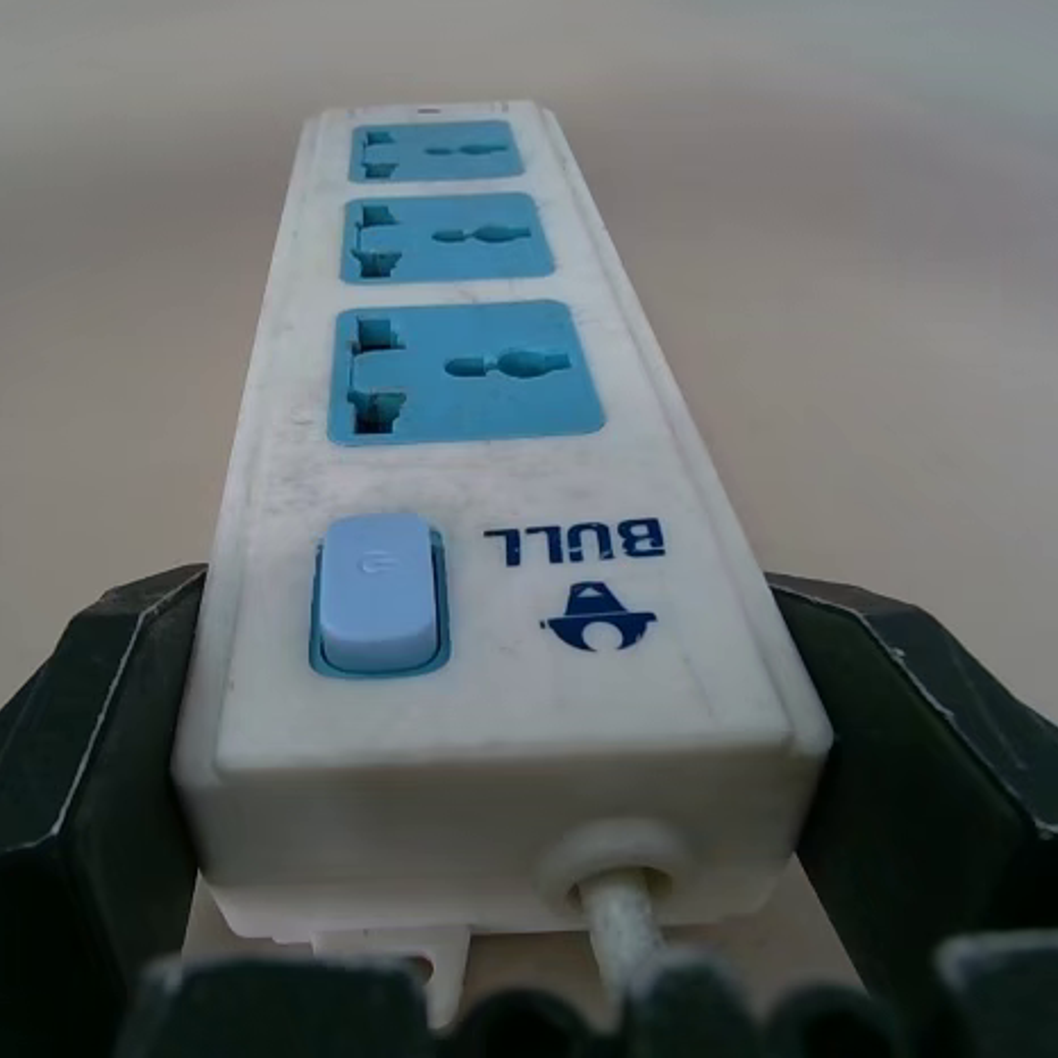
**Question:** I'd like to know the width of the blue switch at (375, 616). No need to be exact.
**Answer:** Something like 0.01 metres.

**Question:** Give me the range from the camera to the blue switch at (375, 616). No need to be exact.
**Answer:** I'd estimate 0.08 metres.

**Question:** What's the z-distance of the power strip at (496, 673) from the camera? No need to be exact.
**Answer:** Around 0.08 metres.

